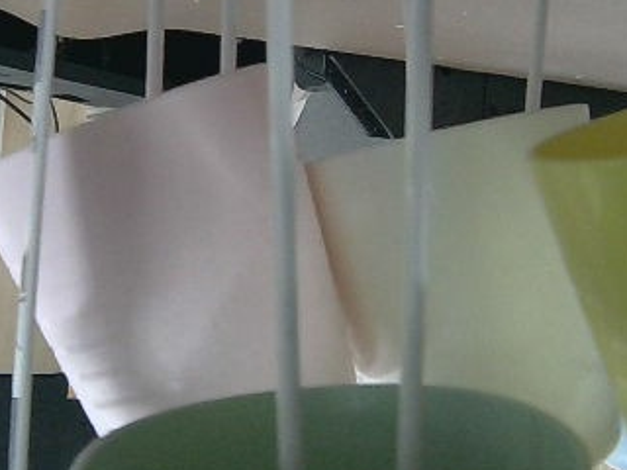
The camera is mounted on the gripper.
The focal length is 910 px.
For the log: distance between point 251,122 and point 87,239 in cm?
Approx. 4.0cm

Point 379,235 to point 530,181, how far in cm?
Approx. 3.6cm

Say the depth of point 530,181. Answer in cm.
Approx. 20.6cm

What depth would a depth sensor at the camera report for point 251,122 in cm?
Approx. 17.9cm

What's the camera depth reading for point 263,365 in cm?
Approx. 18.6cm

